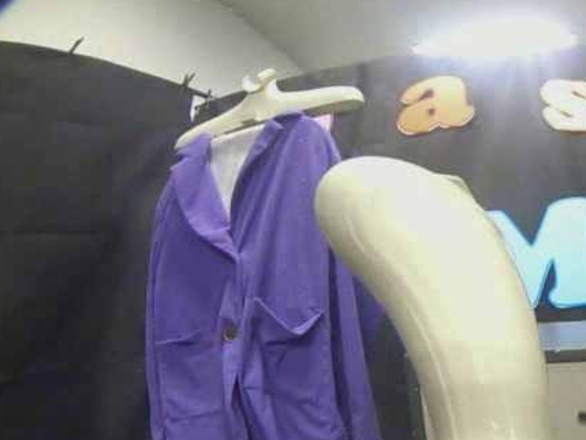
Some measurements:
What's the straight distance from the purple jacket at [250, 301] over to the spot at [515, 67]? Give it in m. The purple jacket at [250, 301] and the spot at [515, 67] sit about 1.13 m from each other.
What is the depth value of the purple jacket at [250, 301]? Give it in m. The purple jacket at [250, 301] sits 0.62 m from the camera.
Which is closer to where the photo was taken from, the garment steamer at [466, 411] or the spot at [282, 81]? In the comparison between the garment steamer at [466, 411] and the spot at [282, 81], the closer to the camera is the garment steamer at [466, 411].
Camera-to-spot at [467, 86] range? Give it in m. Looking through the camera, the spot at [467, 86] is about 1.26 m away.
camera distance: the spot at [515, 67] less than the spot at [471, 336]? No.
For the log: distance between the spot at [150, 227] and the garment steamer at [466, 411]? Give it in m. The segment joining the spot at [150, 227] and the garment steamer at [466, 411] has a length of 1.41 m.
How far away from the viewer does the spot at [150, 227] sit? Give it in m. Relative to the camera, the spot at [150, 227] sits at a depth of 1.40 m.
